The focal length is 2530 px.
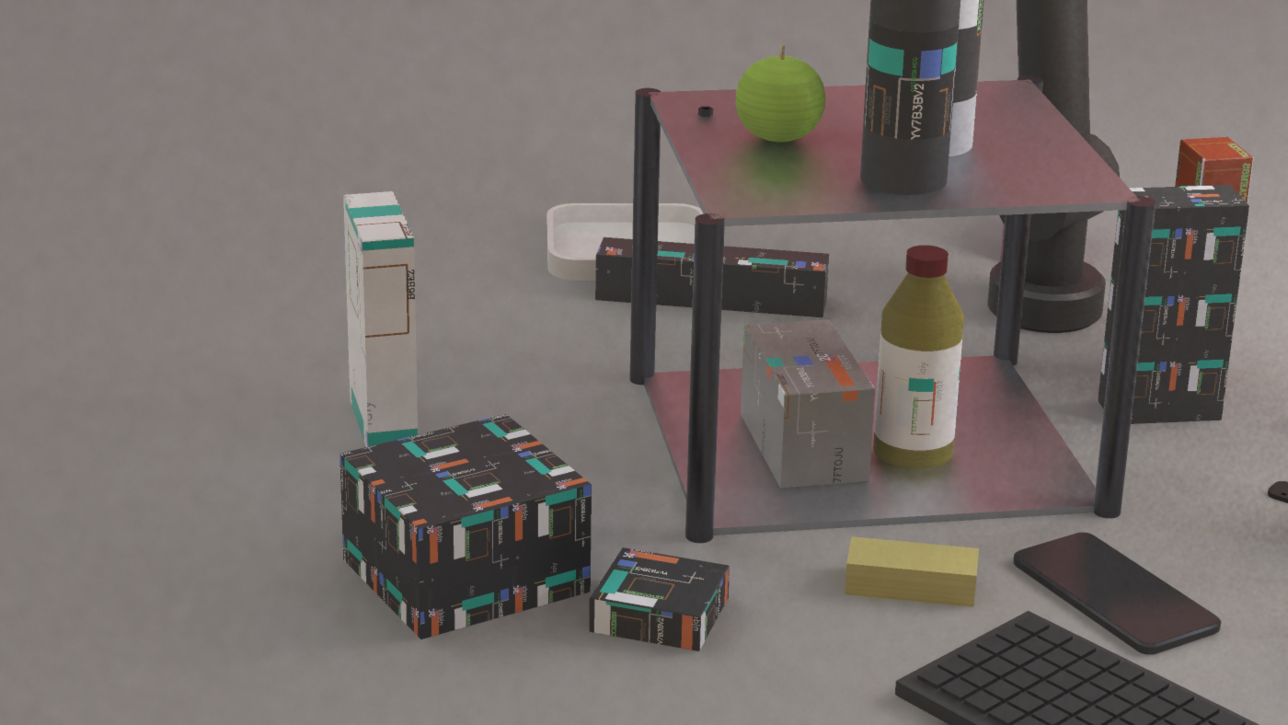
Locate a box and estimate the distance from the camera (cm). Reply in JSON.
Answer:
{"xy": [807, 403], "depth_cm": 180.7}

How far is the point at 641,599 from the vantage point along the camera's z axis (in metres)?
1.646

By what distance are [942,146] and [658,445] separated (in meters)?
0.338

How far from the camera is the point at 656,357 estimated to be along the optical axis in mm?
2047

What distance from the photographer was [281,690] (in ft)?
5.208

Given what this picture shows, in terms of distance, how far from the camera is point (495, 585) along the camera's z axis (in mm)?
1660

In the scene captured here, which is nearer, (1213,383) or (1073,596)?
(1073,596)

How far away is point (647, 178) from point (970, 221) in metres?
0.502

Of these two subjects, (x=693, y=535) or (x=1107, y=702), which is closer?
(x=1107, y=702)

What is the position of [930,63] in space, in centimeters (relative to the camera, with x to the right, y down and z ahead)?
(19.1, -19.9, 168.6)

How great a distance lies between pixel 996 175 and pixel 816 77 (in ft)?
0.479

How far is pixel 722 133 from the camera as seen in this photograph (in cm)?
182.7

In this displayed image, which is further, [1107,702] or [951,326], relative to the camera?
[951,326]

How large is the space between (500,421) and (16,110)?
3.298ft

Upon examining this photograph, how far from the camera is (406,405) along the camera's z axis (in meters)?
1.872

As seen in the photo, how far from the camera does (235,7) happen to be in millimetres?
2877

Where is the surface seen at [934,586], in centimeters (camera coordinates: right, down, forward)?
(19.4, 15.0, 169.6)

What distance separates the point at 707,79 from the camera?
2681mm
